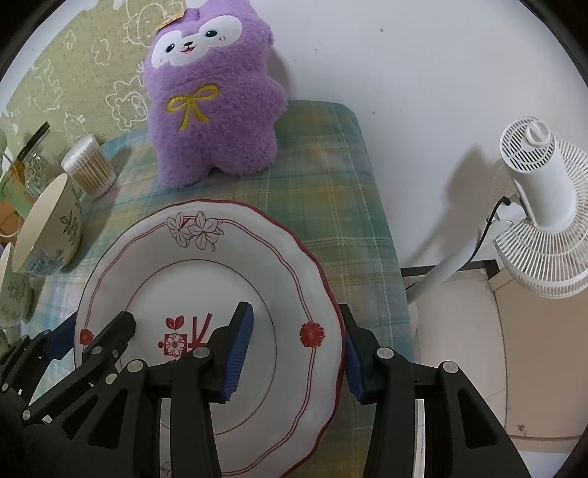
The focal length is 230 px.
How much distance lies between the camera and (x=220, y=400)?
62 mm

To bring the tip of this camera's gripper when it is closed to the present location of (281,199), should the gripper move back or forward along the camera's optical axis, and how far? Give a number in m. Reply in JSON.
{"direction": "forward", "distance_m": 0.040}

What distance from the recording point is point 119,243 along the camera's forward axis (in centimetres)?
12.5

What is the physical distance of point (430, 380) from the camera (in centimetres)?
6.3

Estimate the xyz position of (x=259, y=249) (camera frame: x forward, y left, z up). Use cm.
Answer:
(12.0, 1.8, 0.1)

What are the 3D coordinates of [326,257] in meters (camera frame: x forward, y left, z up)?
(0.143, -0.022, -0.004)

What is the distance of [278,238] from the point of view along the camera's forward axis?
0.387 feet

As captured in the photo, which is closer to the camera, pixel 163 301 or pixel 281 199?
pixel 163 301

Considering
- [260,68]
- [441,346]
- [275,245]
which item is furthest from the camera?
[441,346]

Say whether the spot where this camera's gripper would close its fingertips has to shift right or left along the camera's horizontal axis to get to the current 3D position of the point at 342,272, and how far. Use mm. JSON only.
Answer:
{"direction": "right", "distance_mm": 30}

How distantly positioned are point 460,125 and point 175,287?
1.469 ft

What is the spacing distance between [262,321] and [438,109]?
0.37 m

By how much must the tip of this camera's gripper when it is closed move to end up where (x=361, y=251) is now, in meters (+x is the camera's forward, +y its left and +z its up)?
(0.014, -0.044, 0.037)

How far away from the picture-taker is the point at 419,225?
52.2 cm

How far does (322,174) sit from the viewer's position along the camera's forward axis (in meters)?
0.18

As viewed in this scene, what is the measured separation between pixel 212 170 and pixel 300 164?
0.270ft

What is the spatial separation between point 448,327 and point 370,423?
904 mm

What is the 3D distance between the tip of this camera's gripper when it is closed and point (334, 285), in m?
0.03

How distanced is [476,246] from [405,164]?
0.631 ft

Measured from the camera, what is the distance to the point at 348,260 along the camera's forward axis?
0.14m

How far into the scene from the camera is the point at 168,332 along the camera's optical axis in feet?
0.40

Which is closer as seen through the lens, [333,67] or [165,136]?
[165,136]

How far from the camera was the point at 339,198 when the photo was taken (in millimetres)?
166

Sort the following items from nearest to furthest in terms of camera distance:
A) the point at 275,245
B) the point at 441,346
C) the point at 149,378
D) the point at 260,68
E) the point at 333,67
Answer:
1. the point at 149,378
2. the point at 275,245
3. the point at 260,68
4. the point at 333,67
5. the point at 441,346

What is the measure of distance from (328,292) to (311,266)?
0.050ft

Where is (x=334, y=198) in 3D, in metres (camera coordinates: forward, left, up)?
(0.166, -0.032, 0.040)
